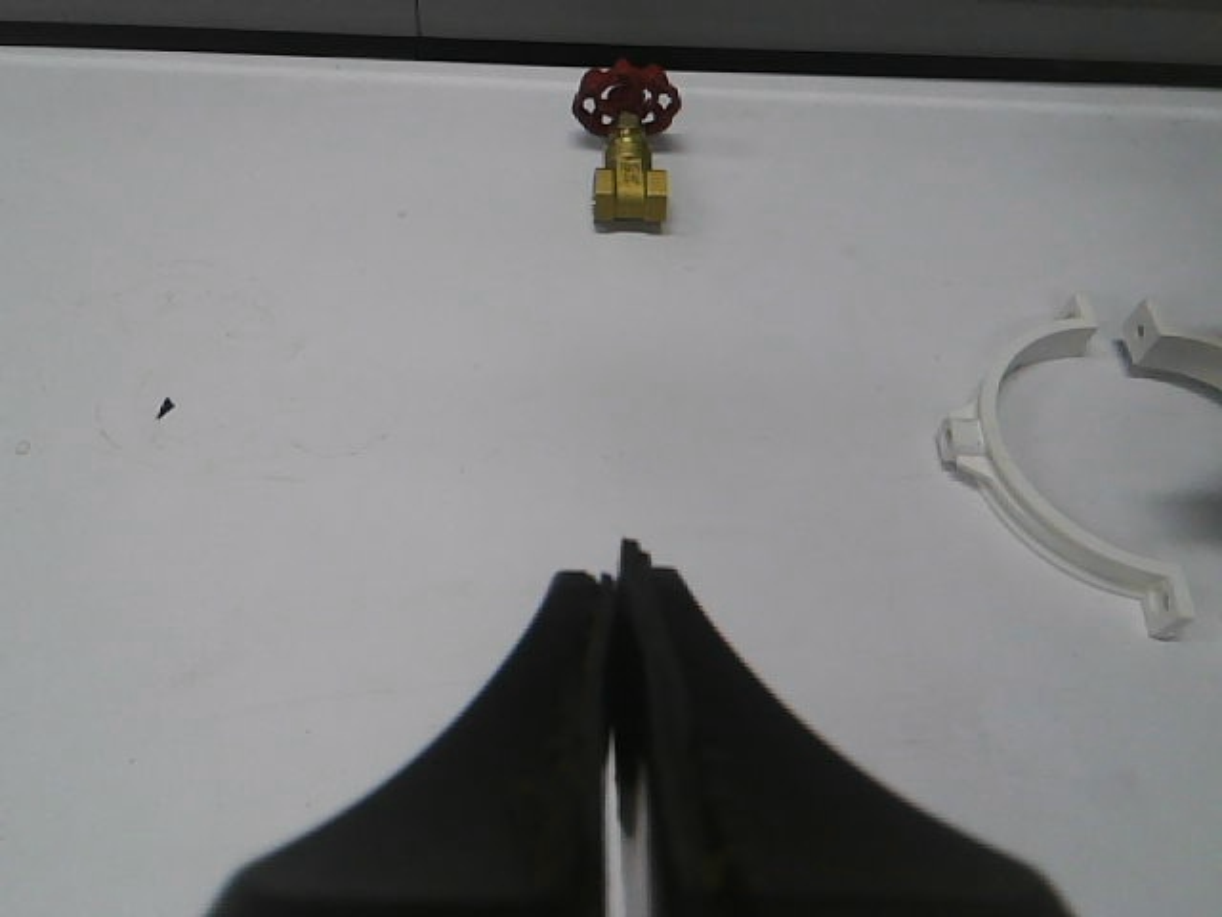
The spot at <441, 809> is 9.5 inches above the table.
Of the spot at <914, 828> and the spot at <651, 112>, the spot at <914, 828> is higher.
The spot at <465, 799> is 9.4 inches above the table.
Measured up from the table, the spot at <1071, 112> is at 0.0 inches.
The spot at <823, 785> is 9.4 inches above the table.
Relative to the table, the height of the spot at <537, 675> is 8.8 inches.
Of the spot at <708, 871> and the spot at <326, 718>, the spot at <326, 718> is lower.
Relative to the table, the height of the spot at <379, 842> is 9.6 inches.
